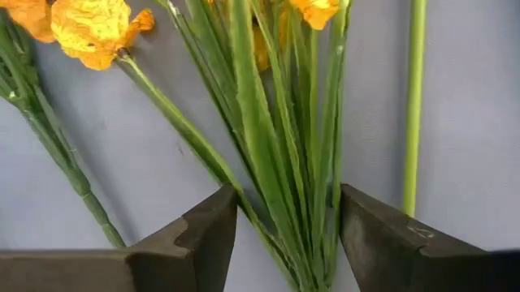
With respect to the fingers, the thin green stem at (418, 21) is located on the right.
